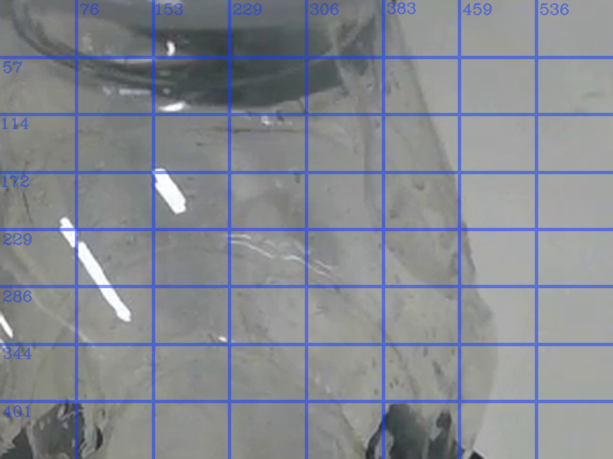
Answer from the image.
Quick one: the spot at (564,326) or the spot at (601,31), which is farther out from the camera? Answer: spot at (601,31)
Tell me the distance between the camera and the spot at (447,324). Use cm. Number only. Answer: 50.7
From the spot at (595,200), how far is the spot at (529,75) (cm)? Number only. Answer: 11.6
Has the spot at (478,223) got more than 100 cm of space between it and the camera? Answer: No.
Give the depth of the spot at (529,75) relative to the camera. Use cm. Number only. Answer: 61.0
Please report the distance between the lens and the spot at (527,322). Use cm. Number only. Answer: 51.0
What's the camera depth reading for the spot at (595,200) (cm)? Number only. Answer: 54.5
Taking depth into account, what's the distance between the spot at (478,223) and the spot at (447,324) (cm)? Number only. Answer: 8.3
